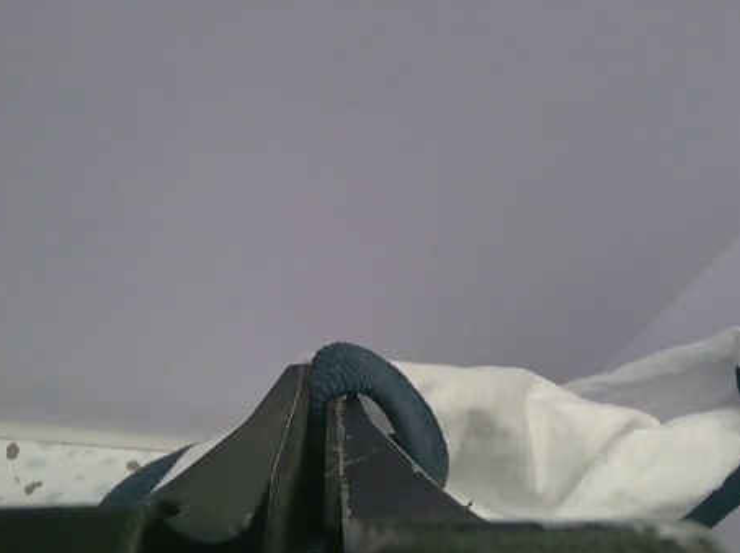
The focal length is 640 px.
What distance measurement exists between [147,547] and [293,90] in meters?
0.534

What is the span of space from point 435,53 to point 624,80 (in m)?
0.212

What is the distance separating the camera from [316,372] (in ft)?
0.439

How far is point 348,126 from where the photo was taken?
1.888ft

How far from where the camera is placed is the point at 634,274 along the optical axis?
850 mm

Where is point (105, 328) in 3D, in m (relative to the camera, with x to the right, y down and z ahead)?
(-0.272, 0.054, 0.647)

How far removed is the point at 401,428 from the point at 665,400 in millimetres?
258

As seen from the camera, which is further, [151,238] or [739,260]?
[739,260]

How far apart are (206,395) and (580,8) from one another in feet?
1.888

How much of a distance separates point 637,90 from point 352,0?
320 mm

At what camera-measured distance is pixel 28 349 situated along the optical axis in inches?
25.03

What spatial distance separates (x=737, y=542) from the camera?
31.05 inches

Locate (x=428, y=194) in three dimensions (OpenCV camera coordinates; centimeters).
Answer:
(6.0, -8.4, 65.5)

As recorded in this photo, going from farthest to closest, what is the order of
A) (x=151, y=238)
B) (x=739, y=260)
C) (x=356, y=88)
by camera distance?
(x=739, y=260), (x=151, y=238), (x=356, y=88)

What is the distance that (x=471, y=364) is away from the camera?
876mm

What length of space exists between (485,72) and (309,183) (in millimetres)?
191

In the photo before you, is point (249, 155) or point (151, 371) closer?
point (249, 155)

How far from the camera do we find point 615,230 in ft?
2.555

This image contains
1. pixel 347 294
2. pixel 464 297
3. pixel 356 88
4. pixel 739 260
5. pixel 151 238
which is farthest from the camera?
pixel 739 260

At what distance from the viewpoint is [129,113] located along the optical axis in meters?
0.509

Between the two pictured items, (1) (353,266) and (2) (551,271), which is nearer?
(1) (353,266)

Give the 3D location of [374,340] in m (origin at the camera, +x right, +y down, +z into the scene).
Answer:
(0.006, 0.078, 0.784)

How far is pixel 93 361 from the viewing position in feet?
2.203
